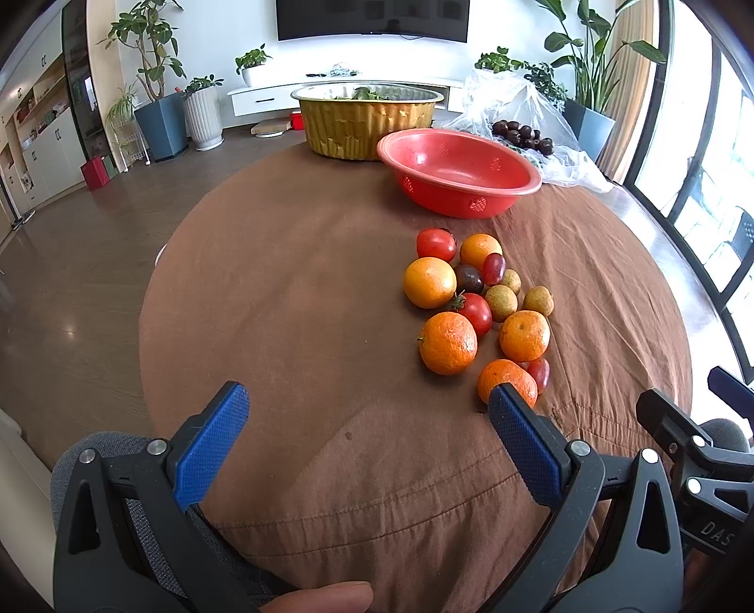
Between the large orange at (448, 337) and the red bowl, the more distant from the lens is the red bowl.
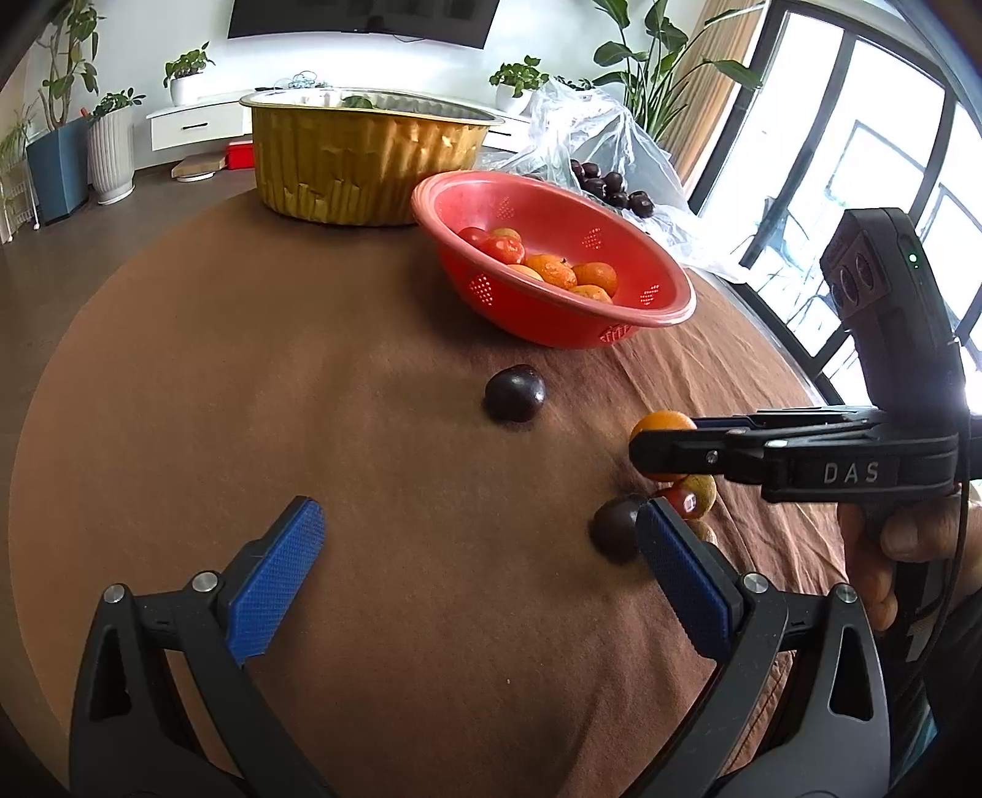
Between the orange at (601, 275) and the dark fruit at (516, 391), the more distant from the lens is the orange.
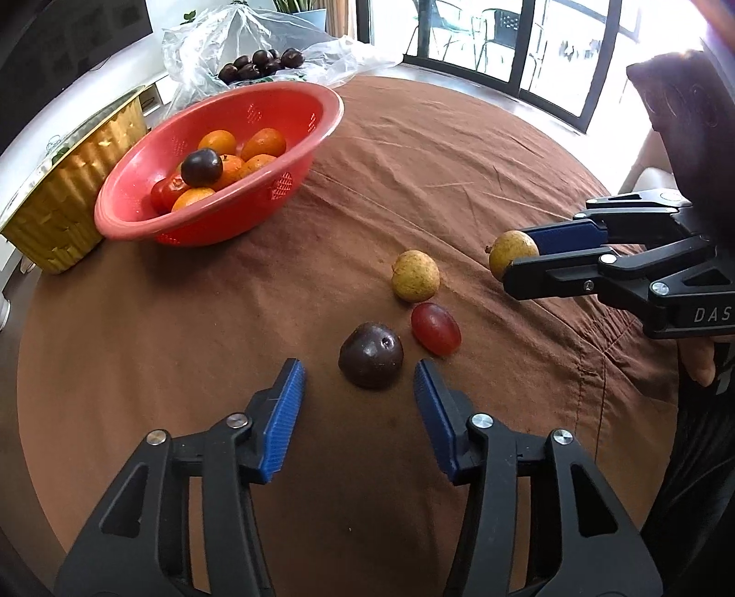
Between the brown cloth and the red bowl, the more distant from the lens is the red bowl.
